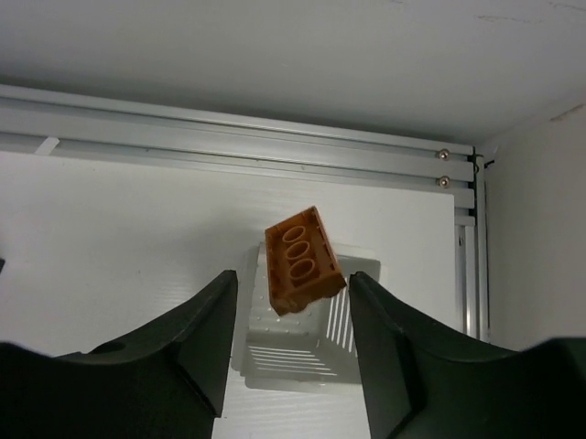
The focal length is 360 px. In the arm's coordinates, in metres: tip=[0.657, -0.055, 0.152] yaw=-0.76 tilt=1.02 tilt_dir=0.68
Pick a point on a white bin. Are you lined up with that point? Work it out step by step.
White bin: pixel (293, 358)
Spot straight below the gripper: (253, 277)
Gap right in the image ≈ 0.025 m
Gap up in the image ≈ -0.059 m
Image right, in the arm's axes = (cos(yaw), sin(yaw)) = (cos(-0.76), sin(-0.76)) = (0.725, -0.689)
Image up, in the arm's axes = (-sin(yaw), cos(yaw)) = (0.689, 0.725)
Move = gap right × image right + gap up × image up = 0.025 × (0.725, -0.689) + (-0.059) × (0.689, 0.725) = (-0.023, -0.060) m
Goal = tip + move = (0.657, -0.055) + (-0.023, -0.060) = (0.634, -0.115) m
Distance to move = √((-0.023)² + (-0.060)²) = 0.064 m
Lined up (within 0.02 m)? 0.064 ≥ 0.02, so no
